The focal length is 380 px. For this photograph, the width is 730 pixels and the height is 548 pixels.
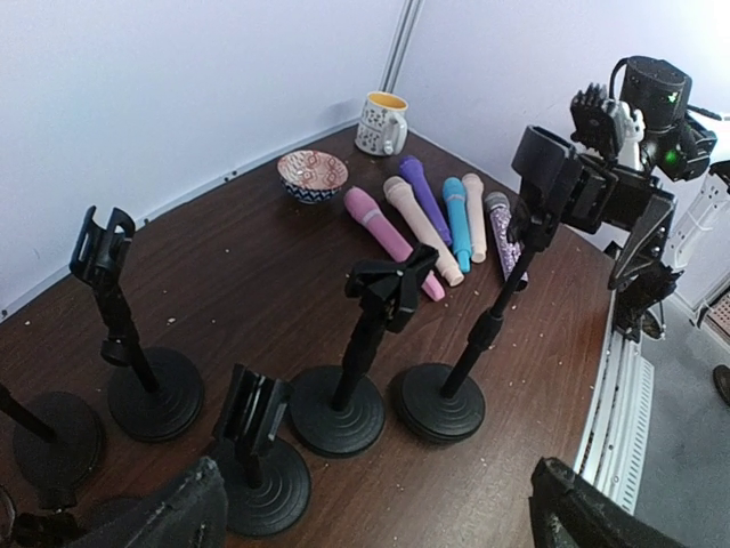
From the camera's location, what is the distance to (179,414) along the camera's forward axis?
1.144ft

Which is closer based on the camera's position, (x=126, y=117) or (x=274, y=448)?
(x=274, y=448)

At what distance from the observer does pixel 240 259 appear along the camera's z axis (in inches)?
20.57

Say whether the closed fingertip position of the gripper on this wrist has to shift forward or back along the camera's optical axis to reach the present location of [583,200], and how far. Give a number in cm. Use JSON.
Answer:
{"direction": "forward", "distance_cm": 18.2}

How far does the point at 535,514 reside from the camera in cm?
8.7

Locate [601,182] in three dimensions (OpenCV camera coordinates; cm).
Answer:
(17.9, -8.2, 26.1)

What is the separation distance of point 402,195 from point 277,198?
0.21 metres

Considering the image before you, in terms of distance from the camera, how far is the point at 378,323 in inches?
10.43

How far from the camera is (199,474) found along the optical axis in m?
0.08

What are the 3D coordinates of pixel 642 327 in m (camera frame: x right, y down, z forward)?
(0.549, 0.085, 0.656)

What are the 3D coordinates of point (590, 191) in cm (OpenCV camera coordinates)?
(17.2, -7.5, 26.9)

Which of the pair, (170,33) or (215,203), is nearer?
(170,33)

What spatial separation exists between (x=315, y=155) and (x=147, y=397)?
0.48m

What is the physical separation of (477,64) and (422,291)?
60.6cm

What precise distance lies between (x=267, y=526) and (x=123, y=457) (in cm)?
16.7

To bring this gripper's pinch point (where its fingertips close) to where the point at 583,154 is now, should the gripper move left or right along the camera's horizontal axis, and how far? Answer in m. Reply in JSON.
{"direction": "right", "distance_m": 0.166}

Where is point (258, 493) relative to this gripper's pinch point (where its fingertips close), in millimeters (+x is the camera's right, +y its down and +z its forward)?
(-112, 144, 225)

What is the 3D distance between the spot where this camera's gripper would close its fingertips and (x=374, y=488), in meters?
0.32

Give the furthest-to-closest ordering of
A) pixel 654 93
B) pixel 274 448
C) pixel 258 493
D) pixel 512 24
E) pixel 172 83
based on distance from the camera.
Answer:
pixel 512 24 > pixel 172 83 > pixel 274 448 > pixel 258 493 > pixel 654 93

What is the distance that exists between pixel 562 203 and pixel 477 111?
0.70 m

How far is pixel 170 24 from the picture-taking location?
379mm

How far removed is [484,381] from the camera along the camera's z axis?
48.8cm

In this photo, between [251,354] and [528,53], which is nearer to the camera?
[251,354]

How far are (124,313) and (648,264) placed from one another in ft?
1.33

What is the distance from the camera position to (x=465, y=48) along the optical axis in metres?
0.78

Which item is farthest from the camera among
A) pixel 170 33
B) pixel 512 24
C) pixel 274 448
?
pixel 512 24

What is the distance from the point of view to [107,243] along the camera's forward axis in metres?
0.21
